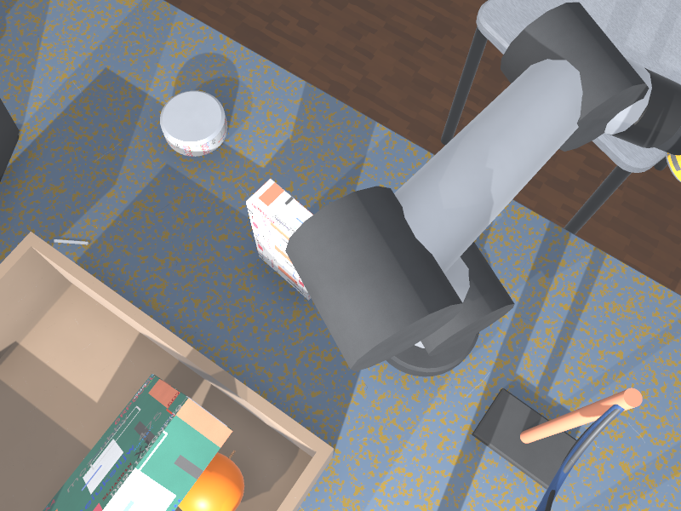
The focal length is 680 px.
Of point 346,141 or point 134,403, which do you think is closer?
point 134,403

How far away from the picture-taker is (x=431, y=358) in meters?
0.784

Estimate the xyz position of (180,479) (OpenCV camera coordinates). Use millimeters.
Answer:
(-150, 208, 633)

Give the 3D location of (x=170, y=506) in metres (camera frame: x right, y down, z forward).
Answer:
(-0.157, 0.232, 0.628)

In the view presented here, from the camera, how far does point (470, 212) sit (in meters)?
0.543

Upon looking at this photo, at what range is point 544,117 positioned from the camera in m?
0.603

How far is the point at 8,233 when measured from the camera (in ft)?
2.829

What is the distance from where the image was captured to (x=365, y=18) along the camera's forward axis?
72.55 inches

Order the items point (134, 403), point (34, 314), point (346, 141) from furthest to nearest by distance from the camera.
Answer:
1. point (346, 141)
2. point (34, 314)
3. point (134, 403)

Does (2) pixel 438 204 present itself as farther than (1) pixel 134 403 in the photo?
No

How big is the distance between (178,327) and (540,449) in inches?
17.66

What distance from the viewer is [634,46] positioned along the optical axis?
126.8 cm

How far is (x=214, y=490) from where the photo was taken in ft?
2.259

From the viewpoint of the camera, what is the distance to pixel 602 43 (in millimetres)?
646

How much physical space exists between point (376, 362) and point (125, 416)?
33.4cm

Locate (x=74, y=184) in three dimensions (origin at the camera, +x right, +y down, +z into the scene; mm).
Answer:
(-349, -93, 889)

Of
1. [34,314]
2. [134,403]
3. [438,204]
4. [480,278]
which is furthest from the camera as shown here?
[34,314]

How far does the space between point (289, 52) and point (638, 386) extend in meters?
1.300

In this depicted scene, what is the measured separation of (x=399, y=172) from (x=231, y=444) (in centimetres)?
40.8

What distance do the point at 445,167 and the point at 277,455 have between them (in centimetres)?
40.1

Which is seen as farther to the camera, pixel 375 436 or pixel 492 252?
pixel 492 252

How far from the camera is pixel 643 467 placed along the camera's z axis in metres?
0.781

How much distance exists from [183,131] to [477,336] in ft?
1.491
